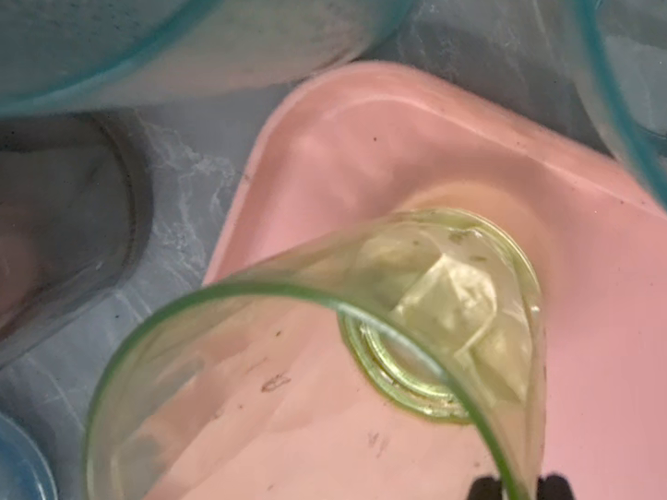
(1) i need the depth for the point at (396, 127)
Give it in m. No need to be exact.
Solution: 0.17
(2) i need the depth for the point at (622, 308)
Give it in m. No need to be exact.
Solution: 0.16
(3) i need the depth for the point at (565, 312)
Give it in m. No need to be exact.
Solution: 0.17
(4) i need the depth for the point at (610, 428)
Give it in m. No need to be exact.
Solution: 0.17
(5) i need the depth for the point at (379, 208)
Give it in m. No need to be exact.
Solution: 0.18
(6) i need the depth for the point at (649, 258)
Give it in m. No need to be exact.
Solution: 0.16
